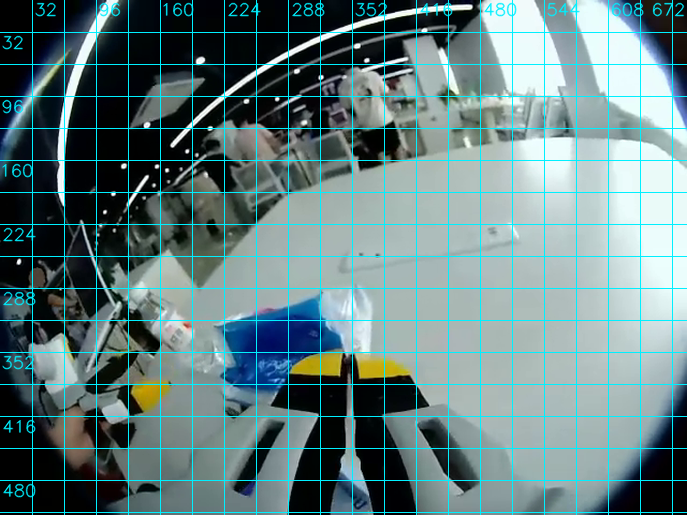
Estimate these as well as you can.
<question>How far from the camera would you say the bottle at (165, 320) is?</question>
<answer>Roughly 0.230m from the viewpoint.</answer>
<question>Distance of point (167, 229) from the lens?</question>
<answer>About 3.817m.</answer>
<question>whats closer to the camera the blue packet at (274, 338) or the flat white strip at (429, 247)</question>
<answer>The blue packet, it seems.</answer>
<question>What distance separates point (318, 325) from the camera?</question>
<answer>Around 0.123m.</answer>
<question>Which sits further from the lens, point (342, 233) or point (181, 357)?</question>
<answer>Point (342, 233), I'd say.</answer>
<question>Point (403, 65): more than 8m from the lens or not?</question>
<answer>no</answer>
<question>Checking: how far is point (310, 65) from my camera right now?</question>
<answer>3.827m or so.</answer>
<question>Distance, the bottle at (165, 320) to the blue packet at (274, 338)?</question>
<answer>My estimate is 0.219m.</answer>
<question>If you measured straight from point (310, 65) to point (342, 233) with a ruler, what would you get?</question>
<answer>Estimated: 5.436m.</answer>
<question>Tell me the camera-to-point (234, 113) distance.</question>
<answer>Point (234, 113) sits about 4.228m away.</answer>
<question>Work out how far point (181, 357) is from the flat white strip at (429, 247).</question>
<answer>Roughly 0.428m.</answer>
